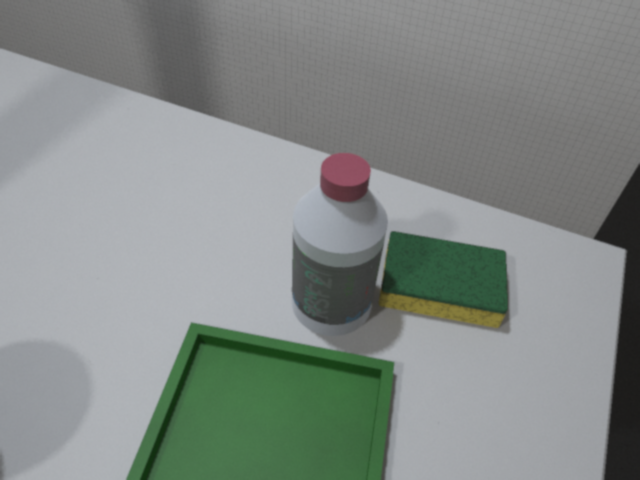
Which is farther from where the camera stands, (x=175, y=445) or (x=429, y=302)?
(x=429, y=302)

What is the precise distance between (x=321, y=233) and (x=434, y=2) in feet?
1.139

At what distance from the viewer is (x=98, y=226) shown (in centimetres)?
48.0

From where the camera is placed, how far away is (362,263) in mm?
362

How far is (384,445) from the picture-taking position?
0.352m

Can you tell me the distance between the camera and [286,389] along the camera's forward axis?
386mm

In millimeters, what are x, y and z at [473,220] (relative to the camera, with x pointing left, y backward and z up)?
(-137, -506, 17)

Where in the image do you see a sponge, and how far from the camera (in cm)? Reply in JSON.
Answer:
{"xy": [445, 279], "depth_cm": 42.8}

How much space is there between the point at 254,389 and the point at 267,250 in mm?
127

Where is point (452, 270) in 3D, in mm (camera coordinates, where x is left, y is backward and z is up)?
(-101, -434, -23)

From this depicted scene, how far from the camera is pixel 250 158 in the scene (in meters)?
0.548

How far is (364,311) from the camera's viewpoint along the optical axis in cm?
41.3

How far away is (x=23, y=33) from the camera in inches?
34.00

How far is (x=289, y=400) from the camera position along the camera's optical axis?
381 mm

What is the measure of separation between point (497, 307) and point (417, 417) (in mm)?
100

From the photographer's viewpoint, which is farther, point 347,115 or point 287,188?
point 347,115

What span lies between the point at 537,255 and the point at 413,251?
0.386 ft

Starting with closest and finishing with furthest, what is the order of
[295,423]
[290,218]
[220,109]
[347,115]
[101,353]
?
[295,423] < [101,353] < [290,218] < [347,115] < [220,109]
